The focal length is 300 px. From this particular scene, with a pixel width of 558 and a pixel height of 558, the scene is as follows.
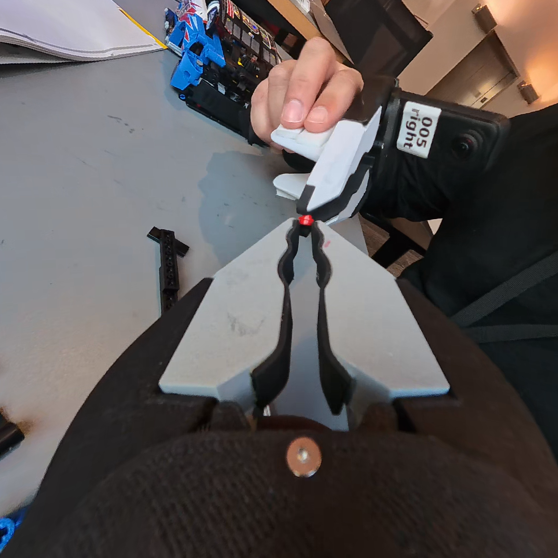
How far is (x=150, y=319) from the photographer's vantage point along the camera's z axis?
161mm

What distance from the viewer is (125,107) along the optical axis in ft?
0.748

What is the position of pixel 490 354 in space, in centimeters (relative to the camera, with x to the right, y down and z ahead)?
(19.4, 6.8, 25.9)

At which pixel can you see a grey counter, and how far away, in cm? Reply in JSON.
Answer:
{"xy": [69, 165], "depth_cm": 17.5}

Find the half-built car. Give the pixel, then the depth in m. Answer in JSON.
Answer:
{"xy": [217, 58], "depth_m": 0.257}

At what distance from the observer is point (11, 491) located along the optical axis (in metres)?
0.109

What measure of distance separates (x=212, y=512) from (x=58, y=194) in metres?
0.176

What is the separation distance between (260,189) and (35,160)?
164 mm

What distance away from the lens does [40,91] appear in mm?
189

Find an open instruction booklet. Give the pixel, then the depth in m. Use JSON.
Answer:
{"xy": [50, 13], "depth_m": 0.225}

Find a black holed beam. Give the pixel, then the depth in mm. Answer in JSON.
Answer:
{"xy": [168, 266], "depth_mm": 173}

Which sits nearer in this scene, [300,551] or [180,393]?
[300,551]

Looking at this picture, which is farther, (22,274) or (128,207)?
(128,207)

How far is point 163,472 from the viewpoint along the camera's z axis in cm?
5.3

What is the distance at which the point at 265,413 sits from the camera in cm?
17.1

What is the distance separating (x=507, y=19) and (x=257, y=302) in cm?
614.0

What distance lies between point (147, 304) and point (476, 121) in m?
0.243

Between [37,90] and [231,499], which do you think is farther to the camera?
[37,90]

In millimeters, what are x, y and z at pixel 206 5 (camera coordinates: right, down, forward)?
(-83, -319, 322)

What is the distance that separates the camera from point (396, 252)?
0.597 meters

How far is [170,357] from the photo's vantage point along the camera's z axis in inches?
2.97
